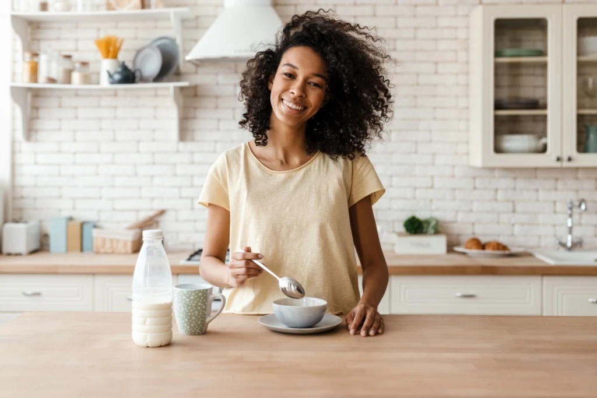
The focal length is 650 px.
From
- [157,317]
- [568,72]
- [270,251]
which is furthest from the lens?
[568,72]

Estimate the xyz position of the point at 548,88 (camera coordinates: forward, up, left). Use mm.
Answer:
(3781, 640, -1453)

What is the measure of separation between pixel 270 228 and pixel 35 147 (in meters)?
2.67

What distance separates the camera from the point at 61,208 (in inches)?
165

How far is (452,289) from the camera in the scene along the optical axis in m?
3.54

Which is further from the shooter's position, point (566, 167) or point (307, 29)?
point (566, 167)

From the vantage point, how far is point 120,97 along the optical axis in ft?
13.6

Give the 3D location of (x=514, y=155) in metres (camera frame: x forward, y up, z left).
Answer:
(3.81, 0.25, -1.26)

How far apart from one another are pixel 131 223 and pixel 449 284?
202cm

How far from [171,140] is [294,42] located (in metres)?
2.14

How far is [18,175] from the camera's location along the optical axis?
418cm

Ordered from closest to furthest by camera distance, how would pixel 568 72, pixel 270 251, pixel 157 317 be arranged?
pixel 157 317, pixel 270 251, pixel 568 72

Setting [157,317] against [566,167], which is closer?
[157,317]

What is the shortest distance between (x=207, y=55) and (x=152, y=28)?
2.40 ft

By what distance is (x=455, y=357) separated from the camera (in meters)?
1.56

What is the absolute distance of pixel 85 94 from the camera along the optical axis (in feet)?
13.6

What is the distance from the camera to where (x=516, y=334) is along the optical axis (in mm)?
1766

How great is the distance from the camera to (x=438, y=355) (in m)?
1.57

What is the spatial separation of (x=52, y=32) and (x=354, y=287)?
2.95 metres

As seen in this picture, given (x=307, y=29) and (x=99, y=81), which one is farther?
(x=99, y=81)

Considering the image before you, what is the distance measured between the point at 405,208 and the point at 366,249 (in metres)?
2.02

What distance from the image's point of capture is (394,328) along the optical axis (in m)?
1.83

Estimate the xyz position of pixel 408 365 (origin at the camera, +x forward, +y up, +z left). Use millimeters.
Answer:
(1490, -381, -251)
